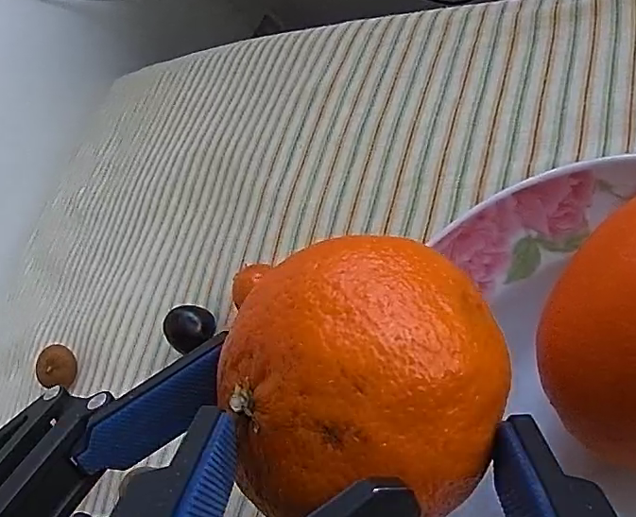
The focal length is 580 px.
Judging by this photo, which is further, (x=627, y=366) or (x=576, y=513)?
(x=627, y=366)

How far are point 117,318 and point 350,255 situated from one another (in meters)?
0.240

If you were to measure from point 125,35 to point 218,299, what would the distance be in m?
0.354

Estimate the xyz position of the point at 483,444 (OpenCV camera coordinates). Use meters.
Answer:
(0.032, 0.036, 0.106)

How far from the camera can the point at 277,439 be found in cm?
10.6

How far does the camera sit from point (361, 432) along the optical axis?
10.1 centimetres

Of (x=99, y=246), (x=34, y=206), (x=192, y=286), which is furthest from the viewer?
(x=34, y=206)

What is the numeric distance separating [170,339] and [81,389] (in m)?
0.094

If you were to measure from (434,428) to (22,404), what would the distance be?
34.1 cm

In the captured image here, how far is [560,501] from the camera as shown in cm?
8.0

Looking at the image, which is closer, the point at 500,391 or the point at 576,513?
the point at 576,513

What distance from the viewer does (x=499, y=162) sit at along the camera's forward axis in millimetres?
220

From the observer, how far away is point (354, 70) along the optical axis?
0.963 ft

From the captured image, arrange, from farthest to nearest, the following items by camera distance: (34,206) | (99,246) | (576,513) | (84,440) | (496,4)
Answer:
(34,206), (99,246), (496,4), (84,440), (576,513)

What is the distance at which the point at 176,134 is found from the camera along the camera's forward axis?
37.2cm

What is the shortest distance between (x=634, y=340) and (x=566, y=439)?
0.207ft

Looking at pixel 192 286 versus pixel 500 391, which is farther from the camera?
pixel 192 286

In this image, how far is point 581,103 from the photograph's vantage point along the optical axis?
20.8 centimetres

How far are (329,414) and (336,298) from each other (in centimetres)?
2.2

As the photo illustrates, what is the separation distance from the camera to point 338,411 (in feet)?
0.334

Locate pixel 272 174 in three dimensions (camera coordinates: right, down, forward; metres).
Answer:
(-0.023, -0.043, 0.291)

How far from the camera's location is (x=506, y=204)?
0.177m

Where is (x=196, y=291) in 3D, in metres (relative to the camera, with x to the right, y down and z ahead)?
(-0.062, 0.016, 0.291)
